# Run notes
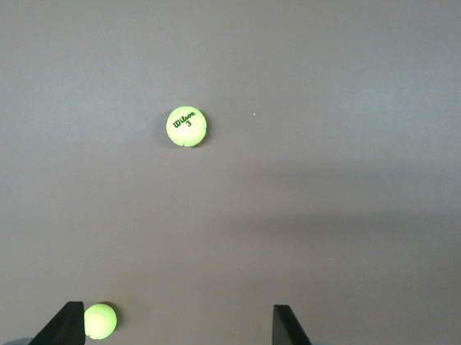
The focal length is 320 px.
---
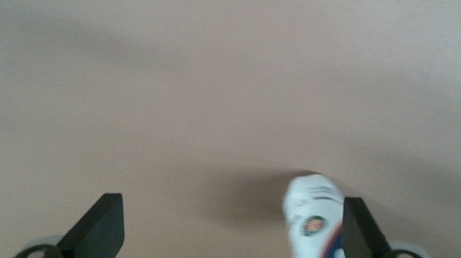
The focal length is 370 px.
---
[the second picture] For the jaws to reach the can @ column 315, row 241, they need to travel 6.8 cm right, 11.9 cm down and 19.4 cm forward.
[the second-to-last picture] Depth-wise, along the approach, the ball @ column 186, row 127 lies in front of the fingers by 38.2 cm.
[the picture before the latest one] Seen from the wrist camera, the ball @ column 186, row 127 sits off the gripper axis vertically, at 15.2 cm up.
